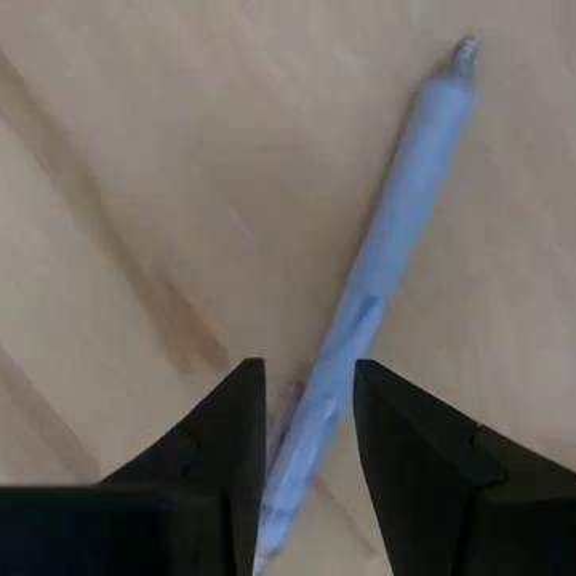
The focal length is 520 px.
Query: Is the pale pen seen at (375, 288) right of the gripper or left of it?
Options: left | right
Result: right
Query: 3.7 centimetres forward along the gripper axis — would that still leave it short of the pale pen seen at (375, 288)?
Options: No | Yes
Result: No
